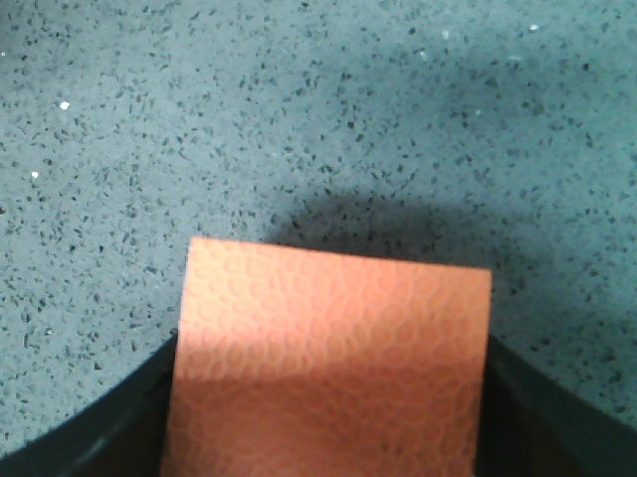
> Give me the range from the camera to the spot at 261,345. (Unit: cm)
9.8
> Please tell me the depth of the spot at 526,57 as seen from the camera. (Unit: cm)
15.8
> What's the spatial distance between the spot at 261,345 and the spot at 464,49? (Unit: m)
0.119
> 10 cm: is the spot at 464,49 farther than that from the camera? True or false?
true
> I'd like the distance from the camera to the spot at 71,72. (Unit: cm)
17.6
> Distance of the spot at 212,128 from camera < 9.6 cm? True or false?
false
